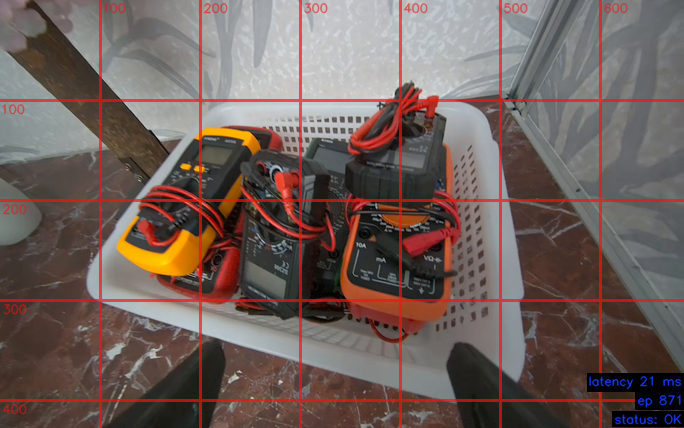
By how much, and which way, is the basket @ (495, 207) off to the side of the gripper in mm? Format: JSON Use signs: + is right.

{"right_mm": 127}

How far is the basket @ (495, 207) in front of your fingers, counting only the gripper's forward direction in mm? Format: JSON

{"answer_mm": 112}

